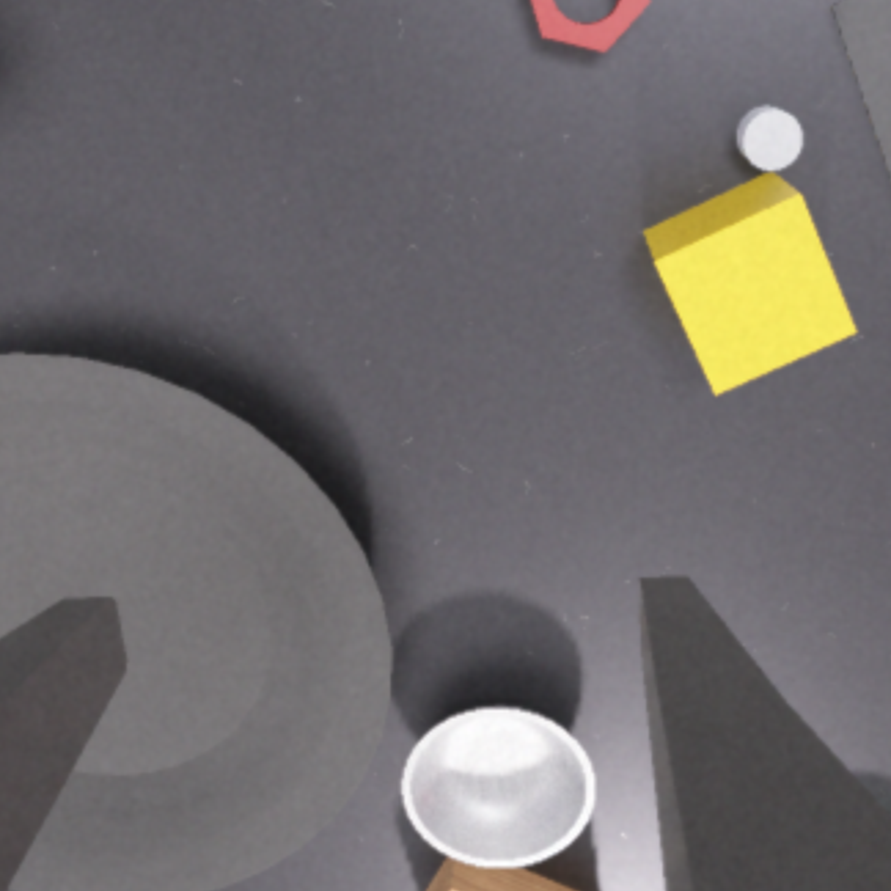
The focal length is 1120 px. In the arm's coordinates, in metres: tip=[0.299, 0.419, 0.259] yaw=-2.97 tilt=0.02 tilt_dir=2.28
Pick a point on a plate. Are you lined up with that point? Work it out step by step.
Plate: at (86, 510)
Where the gripper would land: (500, 196)
Offset right in the picture ~ -0.178 m
Offset up in the picture ~ -0.122 m
Picture right, in the arm's axes = (cos(yaw), sin(yaw)) = (cos(-2.97), sin(-2.97)) = (-0.985, -0.171)
Picture up, in the arm's axes = (-sin(yaw), cos(yaw)) = (0.171, -0.985)
Move = offset right * picture right + offset up * picture up = -0.178 * (-0.985, -0.171) + (-0.122) * (0.171, -0.985) = (0.154, 0.151) m
Goal = tip + move = (0.299, 0.419) + (0.154, 0.151) = (0.453, 0.570) m
Distance to move = sqrt(0.154**2 + 0.151**2) = 0.216 m
Lined up (within 0.02 m)? 0.216 >= 0.02, so no
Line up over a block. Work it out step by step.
Block: at (749, 281)
Where the gripper would land: (500, 196)
Offset right in the picture ~ 0.086 m
Offset up in the picture ~ -0.024 m
Picture right, in the arm's axes = (cos(yaw), sin(yaw)) = (cos(-2.97), sin(-2.97)) = (-0.985, -0.171)
Picture up, in the arm's axes = (-sin(yaw), cos(yaw)) = (0.171, -0.985)
Move = offset right * picture right + offset up * picture up = 0.086 * (-0.985, -0.171) + (-0.024) * (0.171, -0.985) = (-0.089, 0.009) m
Goal = tip + move = (0.299, 0.419) + (-0.089, 0.009) = (0.210, 0.428) m
Distance to move = sqrt((-0.089)**2 + 0.009**2) = 0.089 m
Lined up before the move (within 0.02 m)? 0.089 >= 0.02, so no
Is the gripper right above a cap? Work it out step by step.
Cap: at (768, 138)
Where the gripper would land: (500, 196)
Offset right in the picture ~ 0.098 m
Offset up in the picture ~ 0.019 m
Picture right, in the arm's axes = (cos(yaw), sin(yaw)) = (cos(-2.97), sin(-2.97)) = (-0.985, -0.171)
Picture up, in the arm's axes = (-sin(yaw), cos(yaw)) = (0.171, -0.985)
Move = offset right * picture right + offset up * picture up = 0.098 * (-0.985, -0.171) + 0.019 * (0.171, -0.985) = (-0.093, -0.035) m
Goal = tip + move = (0.299, 0.419) + (-0.093, -0.035) = (0.206, 0.384) m
Distance to move = sqrt((-0.093)**2 + (-0.035)**2) = 0.099 m
Lined up (within 0.02 m)? 0.099 >= 0.02, so no
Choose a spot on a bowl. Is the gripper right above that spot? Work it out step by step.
Bowl: at (499, 787)
Where the gripper would land: (500, 196)
Offset right in the picture ~ -0.016 m
Offset up in the picture ~ -0.268 m
Picture right, in the arm's axes = (cos(yaw), sin(yaw)) = (cos(-2.97), sin(-2.97)) = (-0.985, -0.171)
Picture up, in the arm's axes = (-sin(yaw), cos(yaw)) = (0.171, -0.985)
Move = offset right * picture right + offset up * picture up = -0.016 * (-0.985, -0.171) + (-0.268) * (0.171, -0.985) = (-0.030, 0.267) m
Goal = tip + move = (0.299, 0.419) + (-0.030, 0.267) = (0.269, 0.686) m
Distance to move = sqrt((-0.030)**2 + 0.267**2) = 0.269 m
Lined up (within 0.02 m)? 0.269 >= 0.02, so no
